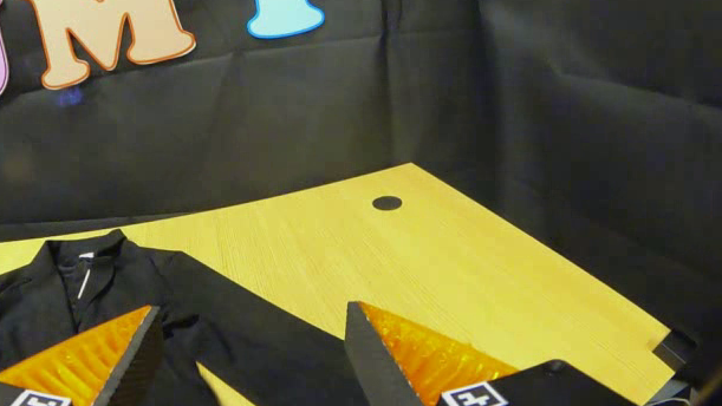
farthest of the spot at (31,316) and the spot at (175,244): spot at (175,244)
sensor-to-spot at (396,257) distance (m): 0.525
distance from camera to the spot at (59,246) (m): 0.517
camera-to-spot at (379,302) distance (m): 0.441
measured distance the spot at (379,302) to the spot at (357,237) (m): 0.156
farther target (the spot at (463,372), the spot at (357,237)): spot at (357,237)
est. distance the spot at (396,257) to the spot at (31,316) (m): 0.502
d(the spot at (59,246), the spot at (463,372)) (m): 0.678
